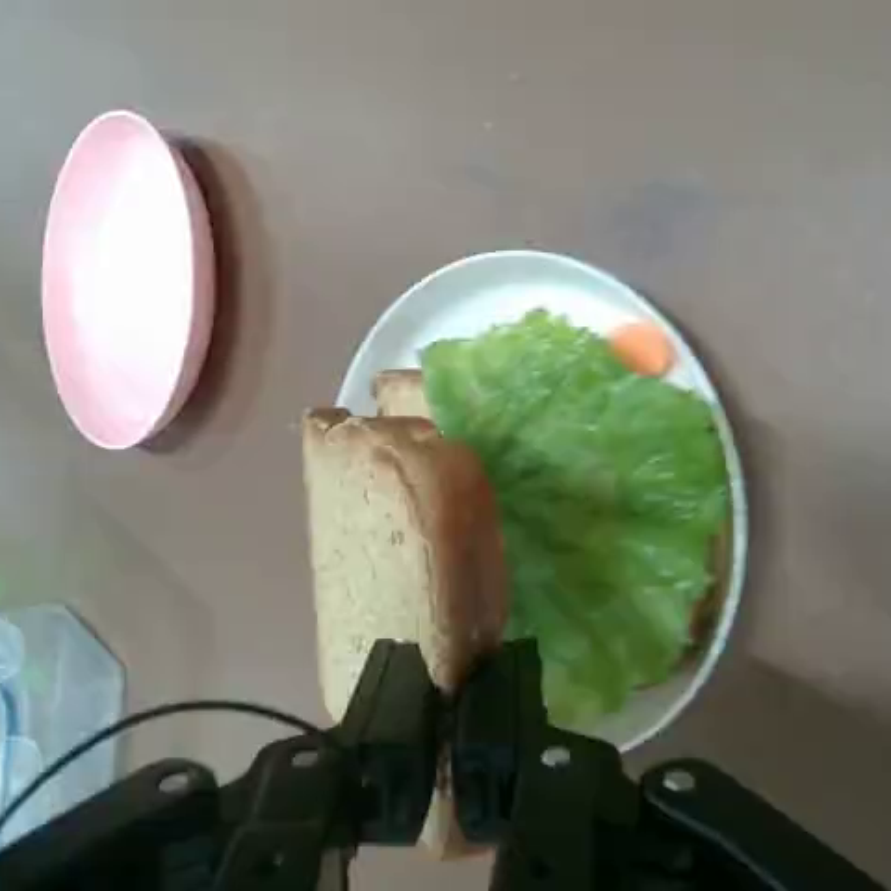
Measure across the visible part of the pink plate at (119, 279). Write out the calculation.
Real size: about 19.2 cm
Edges: (129, 112), (129, 448)
Apparent size = 448 - 112 = 336 px
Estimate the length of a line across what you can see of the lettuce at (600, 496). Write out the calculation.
Real size: about 12.0 cm
Edges: (537, 310), (664, 681)
Apparent size = sqrt((664 - 537)^2 + (681 - 310)^2) = 392 px
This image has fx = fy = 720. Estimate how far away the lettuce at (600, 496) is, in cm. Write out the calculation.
Depth = focal length * real size / apparent size = 720 * 12.0 / 392 = 22.0 cm
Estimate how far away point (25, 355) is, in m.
0.588
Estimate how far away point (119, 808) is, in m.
0.092
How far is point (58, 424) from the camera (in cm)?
55.2
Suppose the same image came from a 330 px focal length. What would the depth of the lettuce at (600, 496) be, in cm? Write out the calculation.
Depth = focal length * real size / apparent size = 330 * 12.0 / 392 = 10.1 cm
